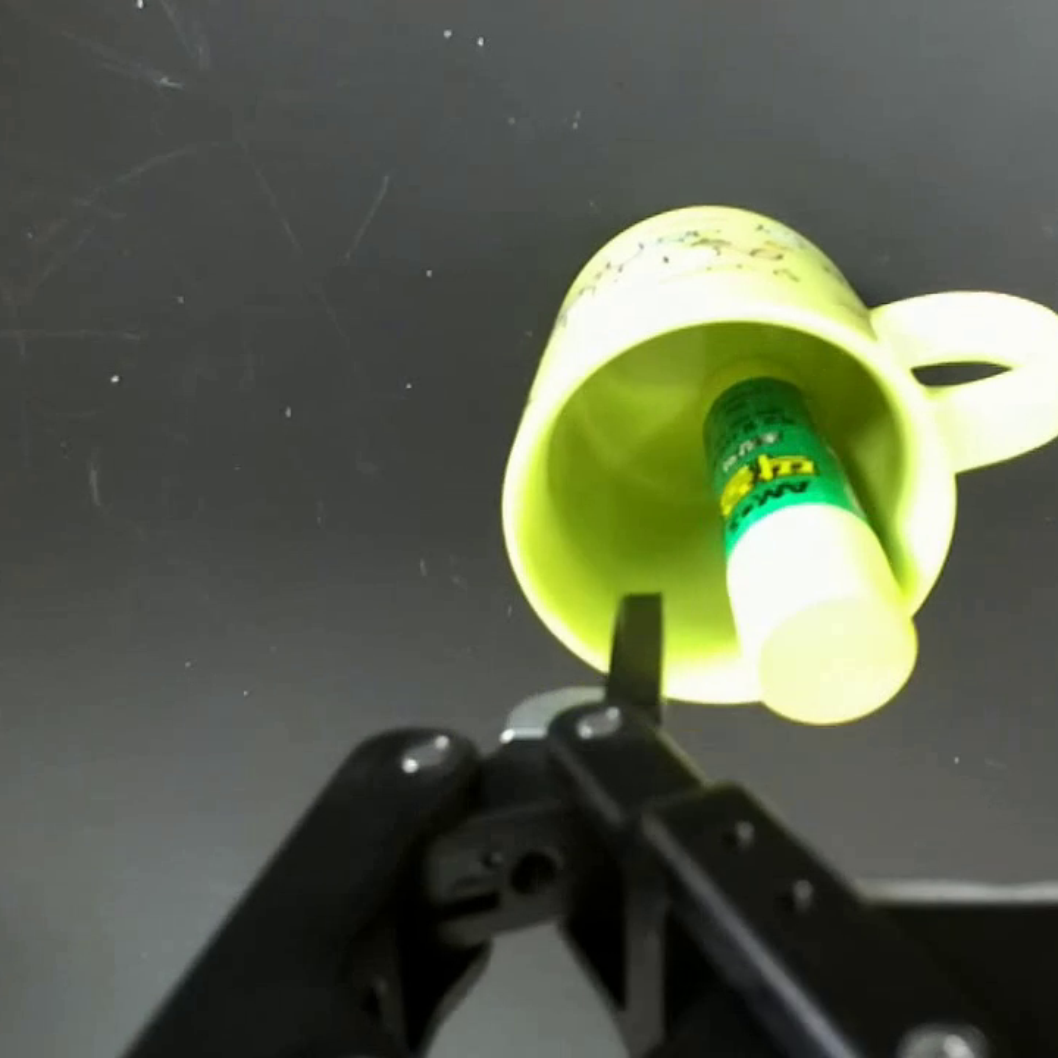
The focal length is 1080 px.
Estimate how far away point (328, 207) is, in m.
0.272
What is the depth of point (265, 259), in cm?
27.8
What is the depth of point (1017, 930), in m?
0.092
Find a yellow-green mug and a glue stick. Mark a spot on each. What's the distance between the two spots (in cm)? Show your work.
Yellow-green mug: pixel (709, 288), depth ≈ 20.1 cm
Glue stick: pixel (819, 612), depth ≈ 18.9 cm
Offset across the image ≈ 6.2 cm
Depth offset = 20.1 - 18.9 = 1.2 cm
Straight-line distance = √(offset across the image² + depth offset²) = √(6.2² + 1.2²) = 6.3 cm
